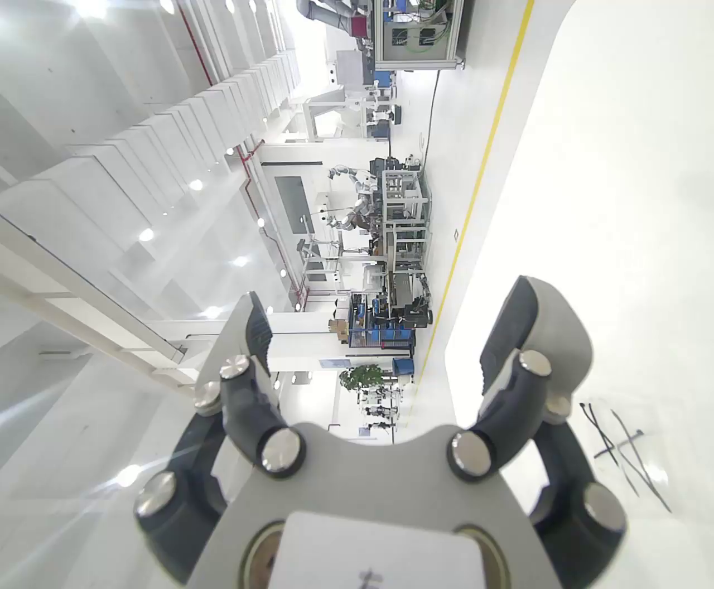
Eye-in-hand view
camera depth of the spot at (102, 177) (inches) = 111.8
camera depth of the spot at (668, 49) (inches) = 8.3
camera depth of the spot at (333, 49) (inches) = 214.4
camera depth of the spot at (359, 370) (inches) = 241.8
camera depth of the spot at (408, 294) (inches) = 190.5
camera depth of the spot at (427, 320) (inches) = 171.9
